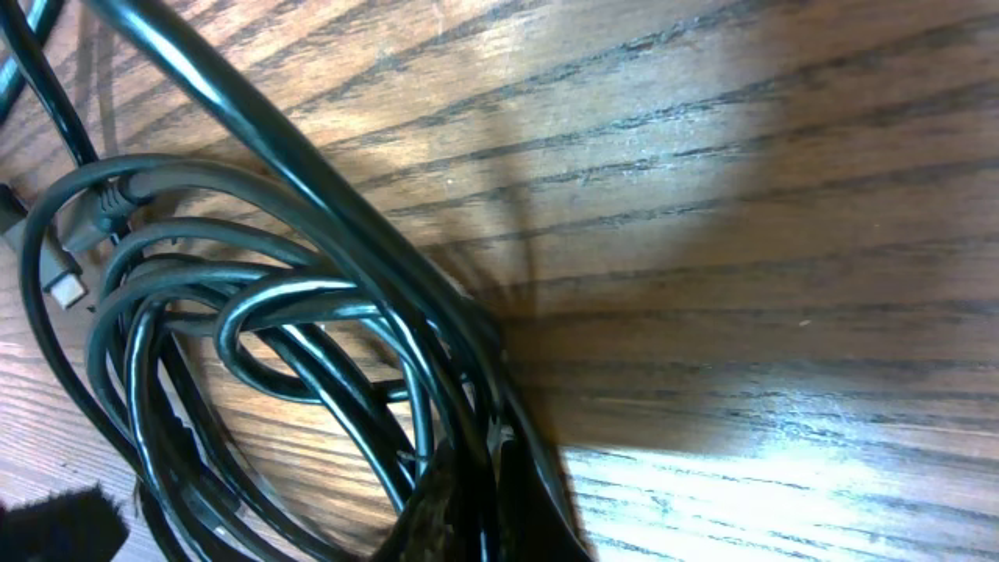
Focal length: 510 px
how far to the small plug located at (64, 286) from the fingertips
Tell me briefly.

Estimated at 137 mm.

